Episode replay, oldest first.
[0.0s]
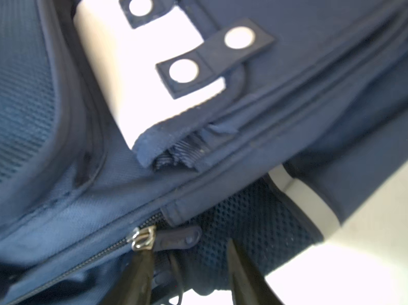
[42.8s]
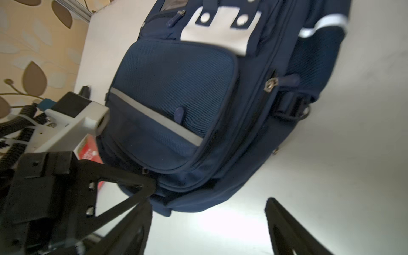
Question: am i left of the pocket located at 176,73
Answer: No

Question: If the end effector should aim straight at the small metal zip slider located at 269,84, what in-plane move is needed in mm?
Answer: right: 73, up: 51

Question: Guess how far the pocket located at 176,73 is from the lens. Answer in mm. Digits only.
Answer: 188

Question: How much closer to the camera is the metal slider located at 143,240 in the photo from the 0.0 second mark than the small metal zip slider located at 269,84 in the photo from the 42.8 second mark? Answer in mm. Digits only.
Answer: 81

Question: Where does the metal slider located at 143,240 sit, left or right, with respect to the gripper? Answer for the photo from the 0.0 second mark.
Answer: left

